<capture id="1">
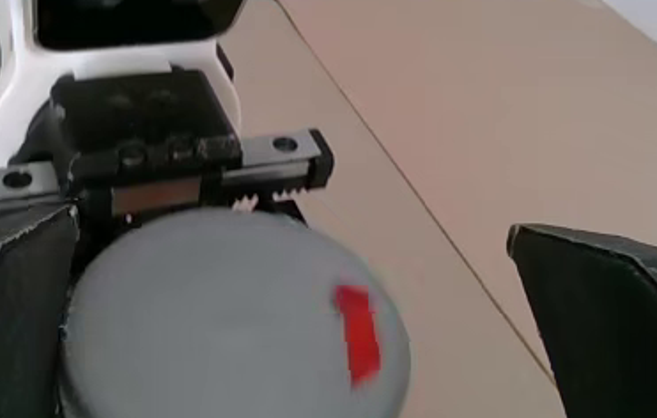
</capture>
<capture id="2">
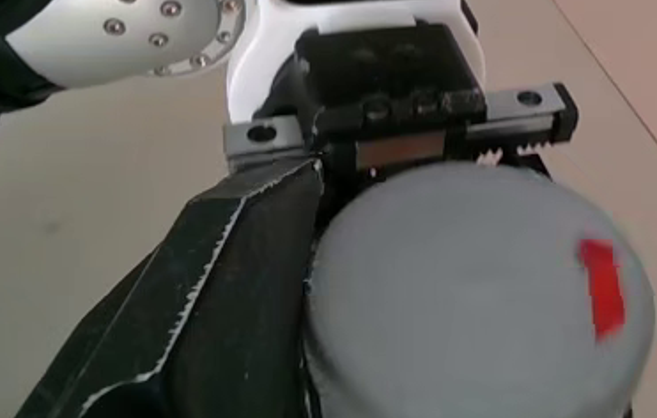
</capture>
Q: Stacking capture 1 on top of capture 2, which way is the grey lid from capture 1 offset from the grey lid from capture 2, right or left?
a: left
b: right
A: a
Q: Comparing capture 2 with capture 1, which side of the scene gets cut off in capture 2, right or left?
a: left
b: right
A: b
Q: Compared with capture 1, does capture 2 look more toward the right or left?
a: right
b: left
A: b
